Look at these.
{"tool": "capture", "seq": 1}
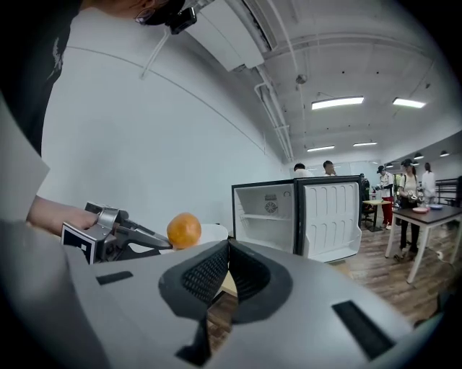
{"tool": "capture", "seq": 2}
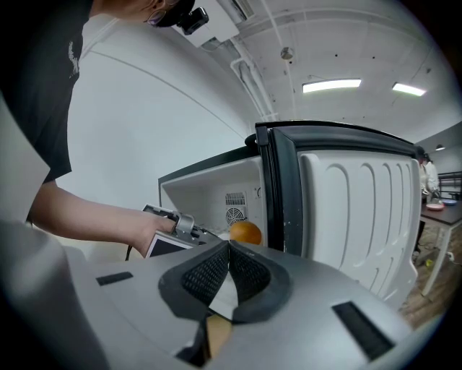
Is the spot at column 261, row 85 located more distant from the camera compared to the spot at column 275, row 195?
yep

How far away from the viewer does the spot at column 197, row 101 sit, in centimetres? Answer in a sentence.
I'd say 92.0 centimetres.

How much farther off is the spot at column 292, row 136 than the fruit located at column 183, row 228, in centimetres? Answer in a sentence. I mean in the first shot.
I'd say 365.1 centimetres.

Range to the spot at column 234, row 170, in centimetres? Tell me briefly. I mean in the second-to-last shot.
Around 130.0 centimetres.

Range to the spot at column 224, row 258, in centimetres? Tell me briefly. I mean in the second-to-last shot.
Maybe 9.5 centimetres.

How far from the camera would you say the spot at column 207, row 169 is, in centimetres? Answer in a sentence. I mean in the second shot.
I'd estimate 20.9 centimetres.

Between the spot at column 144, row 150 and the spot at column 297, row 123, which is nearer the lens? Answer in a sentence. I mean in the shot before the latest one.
The nearer one is the spot at column 144, row 150.

